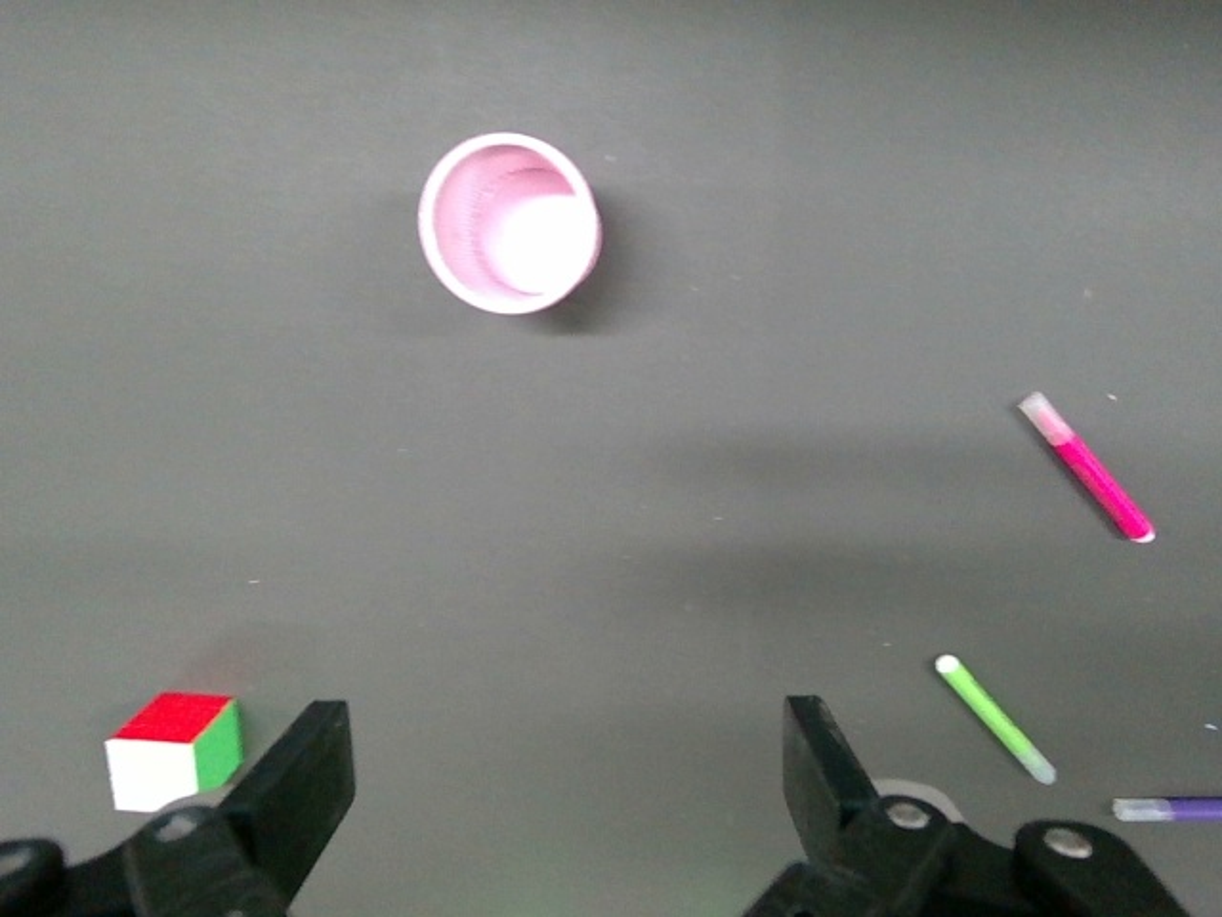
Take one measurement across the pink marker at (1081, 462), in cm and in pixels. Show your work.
Actual size ≈ 13.1 cm
Opposite edges: (1027, 397), (1147, 541)
Apparent size = √((1147 − 1027)² + (541 − 397)²) = 187 px
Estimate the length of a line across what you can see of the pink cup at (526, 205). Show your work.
Actual size ≈ 9.2 cm
Opposite edges: (445, 287), (572, 160)
Apparent size = √((572 − 445)² + (287 − 160)²) = 180 px
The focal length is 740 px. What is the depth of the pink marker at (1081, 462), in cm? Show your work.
Depth = focal length × actual size / apparent size = 740 × 13.1 / 187 = 51.8 cm
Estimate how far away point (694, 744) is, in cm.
56.2
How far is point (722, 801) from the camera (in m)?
0.574
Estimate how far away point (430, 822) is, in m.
0.591
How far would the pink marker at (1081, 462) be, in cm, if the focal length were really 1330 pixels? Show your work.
Depth = focal length × actual size / apparent size = 1330 × 13.1 / 187 = 93.2 cm
